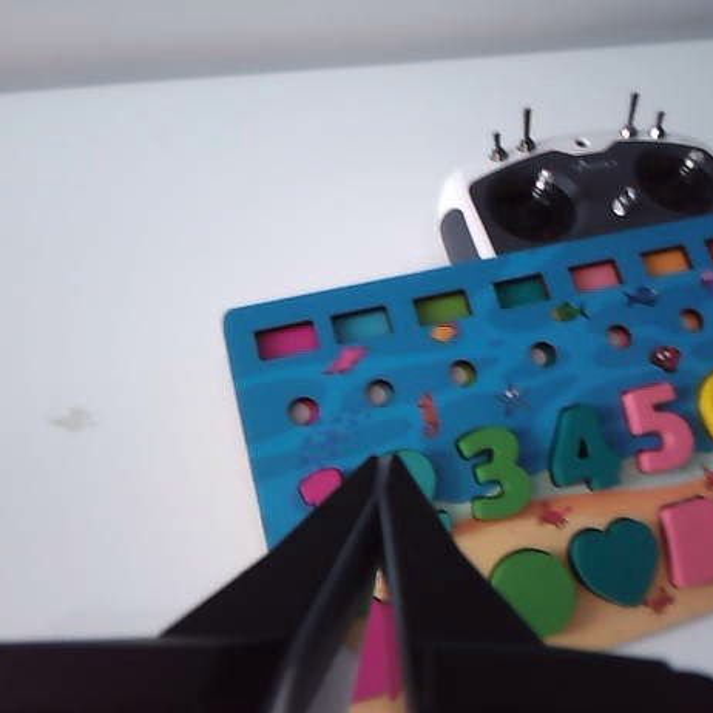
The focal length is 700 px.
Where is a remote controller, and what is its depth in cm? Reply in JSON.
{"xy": [559, 189], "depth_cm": 38.1}
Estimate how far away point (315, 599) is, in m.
0.07
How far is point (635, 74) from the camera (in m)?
0.56
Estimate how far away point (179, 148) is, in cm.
47.8
